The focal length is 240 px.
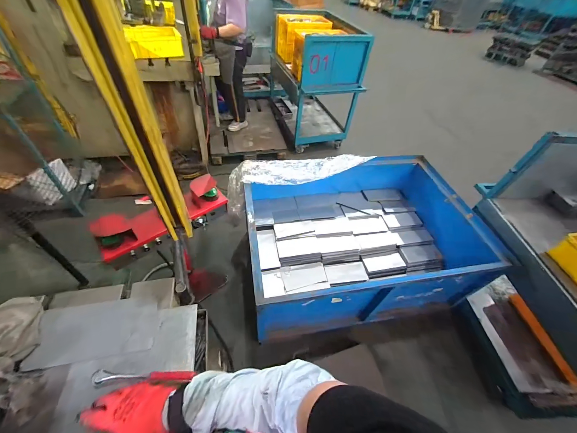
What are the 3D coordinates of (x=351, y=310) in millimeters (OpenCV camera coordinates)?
(400, 601, 1549)

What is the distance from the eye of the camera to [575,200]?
1.435 m

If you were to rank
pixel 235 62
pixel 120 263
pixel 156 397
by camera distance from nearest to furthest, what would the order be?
pixel 156 397
pixel 120 263
pixel 235 62

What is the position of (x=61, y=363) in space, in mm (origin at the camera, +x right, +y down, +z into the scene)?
(-497, 321, 533)

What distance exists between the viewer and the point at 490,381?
1.415m

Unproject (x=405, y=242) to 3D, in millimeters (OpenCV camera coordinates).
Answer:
(831, 184, 1723)

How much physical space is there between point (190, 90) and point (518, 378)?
2.853 meters

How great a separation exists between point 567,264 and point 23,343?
1.985m

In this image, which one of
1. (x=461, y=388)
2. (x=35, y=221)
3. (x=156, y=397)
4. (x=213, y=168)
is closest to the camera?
(x=156, y=397)

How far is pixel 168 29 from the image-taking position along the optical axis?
6.392 feet

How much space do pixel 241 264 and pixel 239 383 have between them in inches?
54.26

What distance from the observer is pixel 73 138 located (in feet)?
6.756

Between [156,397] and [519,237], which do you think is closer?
[156,397]

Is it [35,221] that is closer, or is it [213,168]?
[35,221]

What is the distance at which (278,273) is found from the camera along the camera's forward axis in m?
1.479

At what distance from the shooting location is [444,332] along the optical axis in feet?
4.974

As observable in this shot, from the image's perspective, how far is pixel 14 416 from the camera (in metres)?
0.455

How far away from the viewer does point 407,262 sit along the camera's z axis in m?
1.667

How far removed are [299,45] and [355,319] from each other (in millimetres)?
2401

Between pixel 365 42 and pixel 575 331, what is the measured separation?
8.127ft

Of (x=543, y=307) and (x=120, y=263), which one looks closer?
(x=120, y=263)

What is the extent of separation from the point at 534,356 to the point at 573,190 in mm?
1041

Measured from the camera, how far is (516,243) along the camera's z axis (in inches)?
49.77
